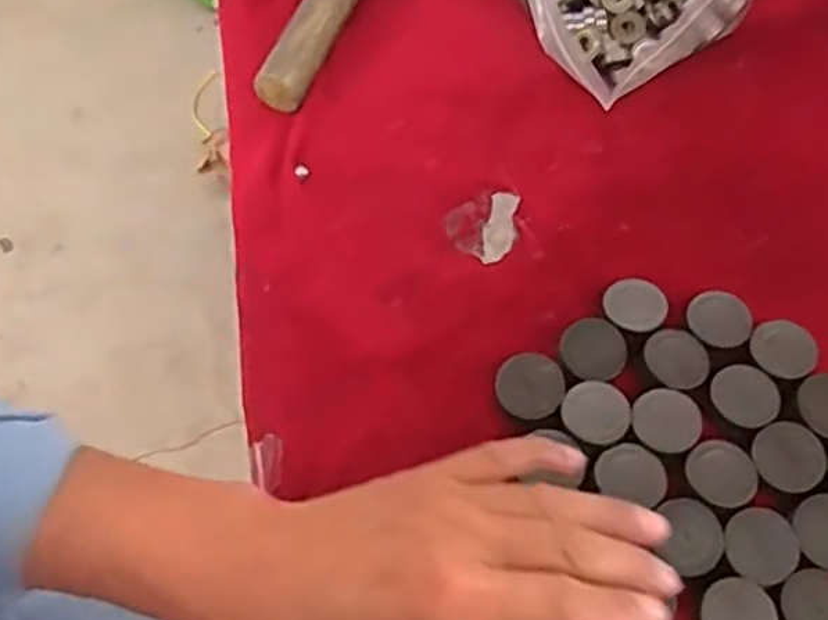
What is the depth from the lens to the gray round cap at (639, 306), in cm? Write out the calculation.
Edges: (602, 306), (669, 306)
Real size parallel to the image plane ≈ 3.5 cm
Apparent size = 669 - 602 = 67 px
Focal length ≈ 840 px
Distance = focal length × real size / apparent size = 840 × 3.5 / 67 = 43.9 cm
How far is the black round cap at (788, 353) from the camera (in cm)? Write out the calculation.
Edges: (749, 349), (818, 349)
Real size parallel to the image plane ≈ 3.5 cm
Apparent size = 818 - 749 = 69 px
Distance = focal length × real size / apparent size = 840 × 3.5 / 69 = 42.6 cm
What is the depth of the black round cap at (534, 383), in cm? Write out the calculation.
Edges: (494, 387), (566, 387)
Real size parallel to the image plane ≈ 3.5 cm
Apparent size = 566 - 494 = 72 px
Distance = focal length × real size / apparent size = 840 × 3.5 / 72 = 40.8 cm
